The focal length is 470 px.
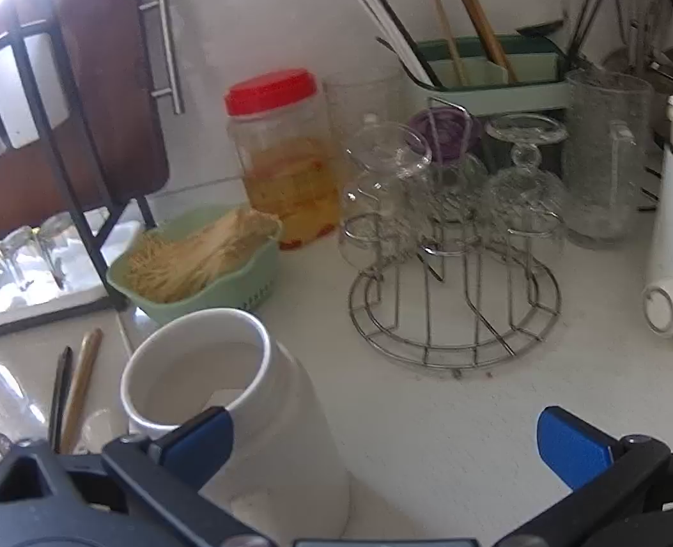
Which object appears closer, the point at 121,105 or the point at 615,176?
the point at 615,176

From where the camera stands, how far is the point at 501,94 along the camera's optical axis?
397mm

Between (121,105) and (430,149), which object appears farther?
(121,105)

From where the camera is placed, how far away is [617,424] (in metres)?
0.251

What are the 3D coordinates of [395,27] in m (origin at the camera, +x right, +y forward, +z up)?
(0.048, 0.379, 0.220)

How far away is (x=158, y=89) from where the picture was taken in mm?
450

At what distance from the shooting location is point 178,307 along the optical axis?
33.5 cm

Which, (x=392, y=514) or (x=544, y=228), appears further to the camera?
(x=544, y=228)

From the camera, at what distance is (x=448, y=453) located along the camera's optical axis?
0.266 m

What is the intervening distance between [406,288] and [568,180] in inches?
6.57

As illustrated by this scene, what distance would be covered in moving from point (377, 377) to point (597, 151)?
0.810 ft

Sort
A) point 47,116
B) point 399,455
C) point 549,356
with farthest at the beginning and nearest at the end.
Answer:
point 47,116
point 549,356
point 399,455

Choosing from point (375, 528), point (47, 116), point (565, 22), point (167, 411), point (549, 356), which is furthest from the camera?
point (565, 22)

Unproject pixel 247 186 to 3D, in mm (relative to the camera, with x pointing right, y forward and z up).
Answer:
(-93, 477, 90)

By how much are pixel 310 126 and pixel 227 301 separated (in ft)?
0.633

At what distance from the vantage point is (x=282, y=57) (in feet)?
1.596

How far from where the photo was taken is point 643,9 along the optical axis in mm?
363

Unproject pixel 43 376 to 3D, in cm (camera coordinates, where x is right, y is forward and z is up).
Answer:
(-29.1, 39.3, -9.6)

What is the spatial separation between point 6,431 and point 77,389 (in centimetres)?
9.1

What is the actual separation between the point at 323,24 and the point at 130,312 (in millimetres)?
366

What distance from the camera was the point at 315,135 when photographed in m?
0.455

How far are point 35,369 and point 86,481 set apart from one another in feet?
1.370

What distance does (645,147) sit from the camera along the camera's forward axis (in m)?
0.321
